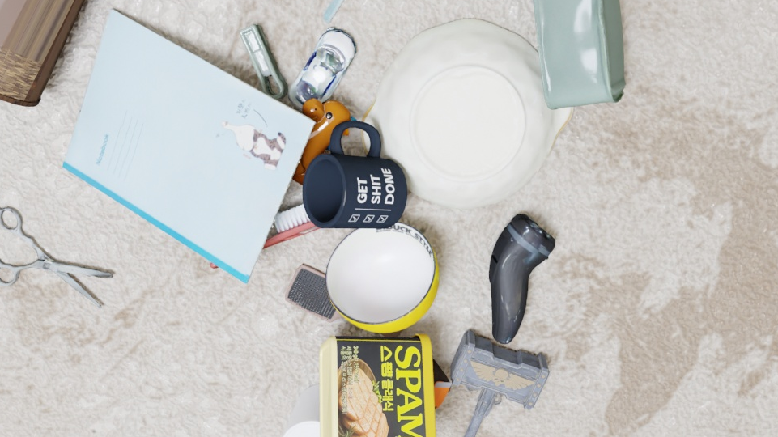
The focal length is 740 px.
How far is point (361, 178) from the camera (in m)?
0.694
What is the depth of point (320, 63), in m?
0.730
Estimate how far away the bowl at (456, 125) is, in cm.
73.4
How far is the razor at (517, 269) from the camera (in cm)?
78.8
